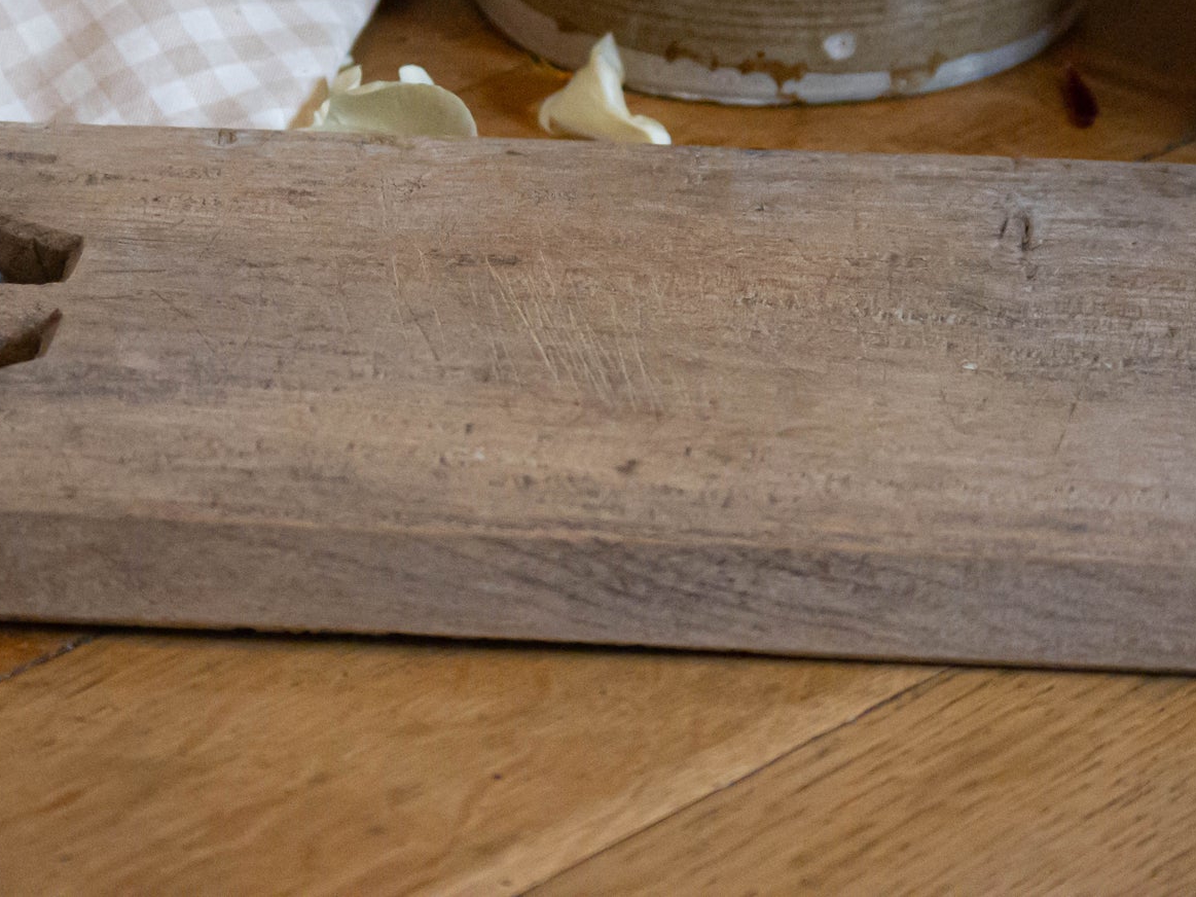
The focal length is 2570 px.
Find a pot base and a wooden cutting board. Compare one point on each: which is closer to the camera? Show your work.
Pot base: pixel (746, 81), depth ≈ 62.1 cm
Wooden cutting board: pixel (487, 393), depth ≈ 48.4 cm
Depths: 48.4 < 62.1
Answer: wooden cutting board
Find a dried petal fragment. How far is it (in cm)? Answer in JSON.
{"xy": [394, 107], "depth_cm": 61.1}
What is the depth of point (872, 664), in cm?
47.7
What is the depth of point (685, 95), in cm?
63.0
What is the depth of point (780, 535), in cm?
46.0
